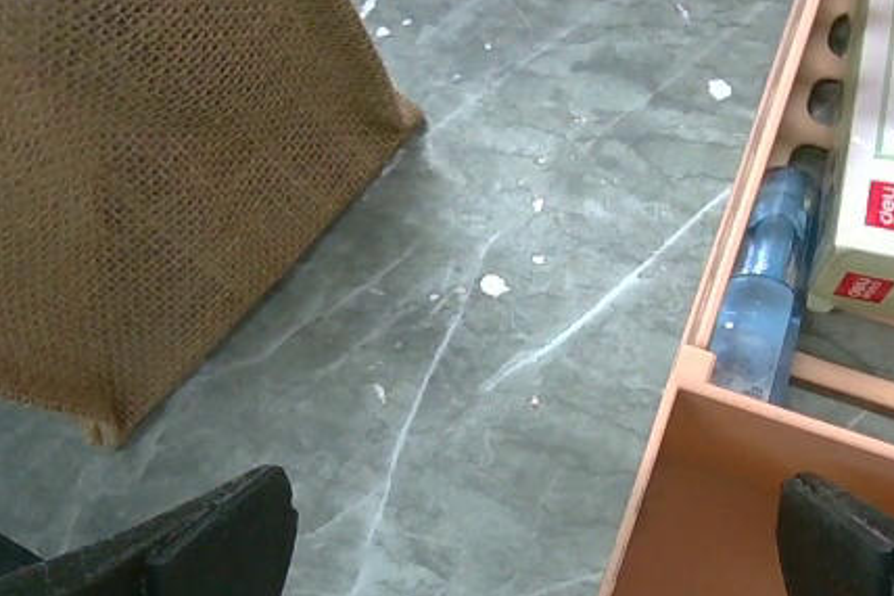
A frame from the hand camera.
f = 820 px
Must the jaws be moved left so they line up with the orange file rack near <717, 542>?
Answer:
no
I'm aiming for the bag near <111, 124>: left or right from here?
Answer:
Aligning the TCP with the bag near <111, 124> requires a shift to the left.
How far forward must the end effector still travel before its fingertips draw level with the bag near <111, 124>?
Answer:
Along where the gripper points, the separation between its tips and the bag near <111, 124> is 7.8cm.
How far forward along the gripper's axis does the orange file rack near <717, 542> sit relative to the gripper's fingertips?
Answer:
To be level with the orange file rack near <717, 542>, the gripper must still advance 2.9cm.
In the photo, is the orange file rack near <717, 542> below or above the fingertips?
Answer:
In the photo, the orange file rack near <717, 542> is below the fingertips.
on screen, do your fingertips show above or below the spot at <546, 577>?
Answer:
In the camera image, the fingertips are above the spot at <546, 577>.
